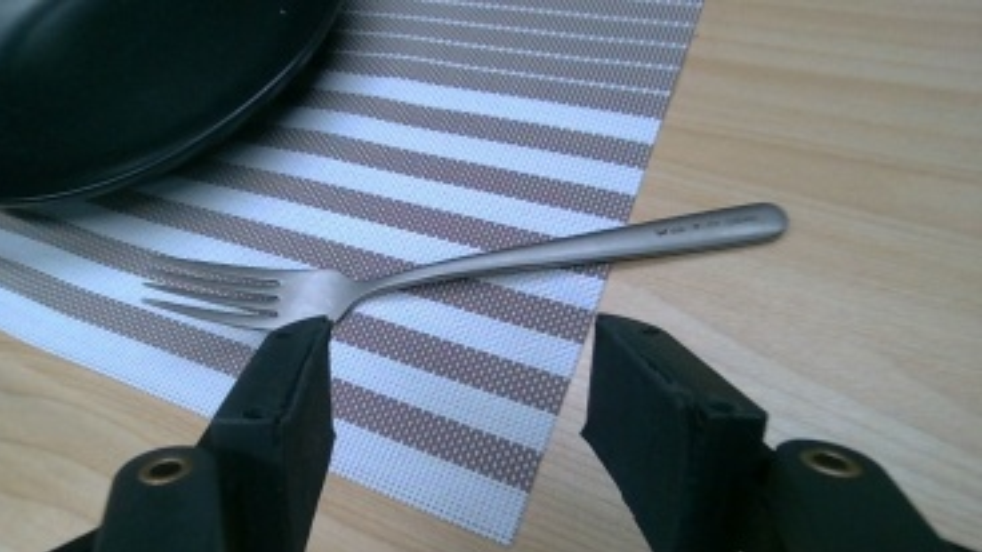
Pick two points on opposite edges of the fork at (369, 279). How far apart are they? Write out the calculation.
Real size ≈ 19.3 cm
Opposite edges: (145, 299), (730, 247)
Apparent size = sqrt((730 - 145)^2 + (299 - 247)^2) = 587 px
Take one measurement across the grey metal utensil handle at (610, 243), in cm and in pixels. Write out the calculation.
Real size ≈ 11.9 cm
Opposite edges: (391, 275), (785, 219)
Apparent size = sqrt((785 - 391)^2 + (275 - 219)^2) = 398 px
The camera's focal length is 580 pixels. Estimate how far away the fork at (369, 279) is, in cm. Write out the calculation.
Distance from the camera = focal length * real size / apparent size = 580 * 19.3 / 587 = 19.1 cm
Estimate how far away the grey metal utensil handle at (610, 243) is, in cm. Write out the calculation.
Distance from the camera = focal length * real size / apparent size = 580 * 11.9 / 398 = 17.3 cm
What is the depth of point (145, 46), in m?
0.262
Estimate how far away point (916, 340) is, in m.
0.151
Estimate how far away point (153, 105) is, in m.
0.241
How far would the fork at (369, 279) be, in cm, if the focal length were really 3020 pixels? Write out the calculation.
Distance from the camera = focal length * real size / apparent size = 3020 * 19.3 / 587 = 99.3 cm
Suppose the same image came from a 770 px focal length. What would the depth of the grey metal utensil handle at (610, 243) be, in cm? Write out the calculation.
Distance from the camera = focal length * real size / apparent size = 770 * 11.9 / 398 = 23.0 cm
